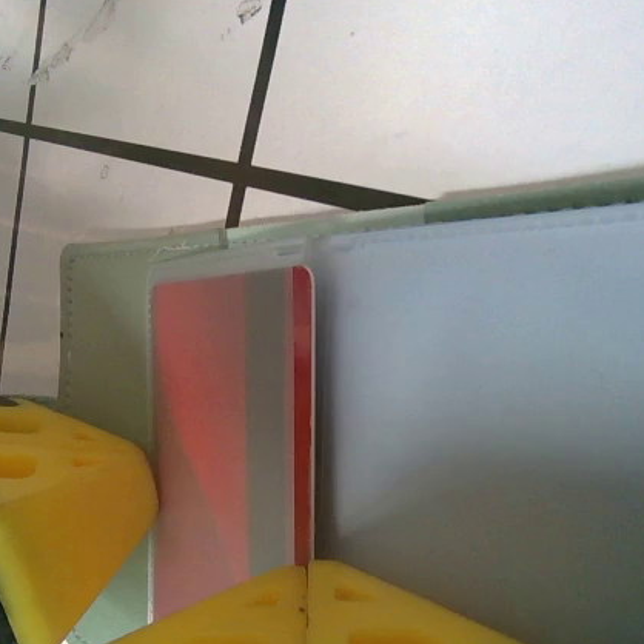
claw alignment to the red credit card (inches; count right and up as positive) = -0.5, 1.1
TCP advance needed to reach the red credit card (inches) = 1.4
